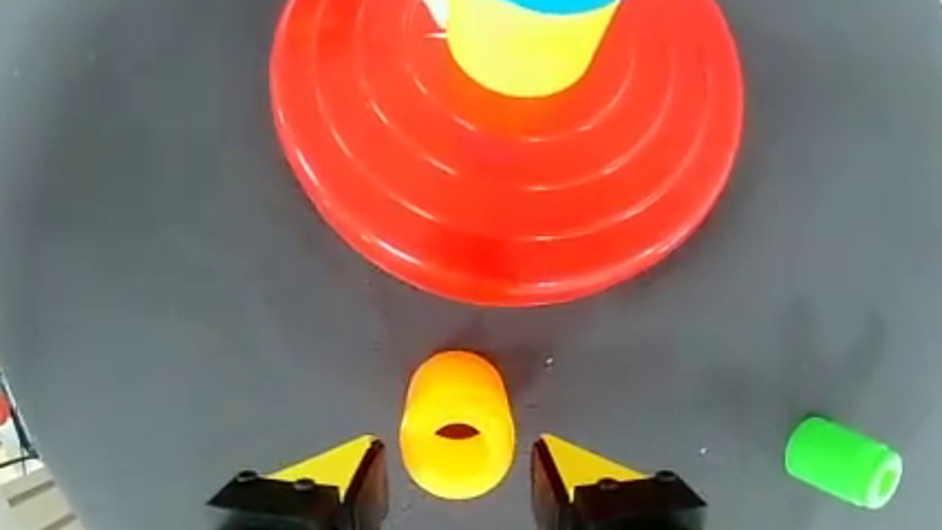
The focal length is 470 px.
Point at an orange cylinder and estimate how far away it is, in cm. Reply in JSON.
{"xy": [455, 427], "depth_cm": 10.4}
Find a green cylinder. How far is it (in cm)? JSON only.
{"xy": [839, 460], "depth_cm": 12.8}
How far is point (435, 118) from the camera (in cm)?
13.2
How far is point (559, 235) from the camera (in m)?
0.134
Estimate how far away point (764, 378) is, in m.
0.159
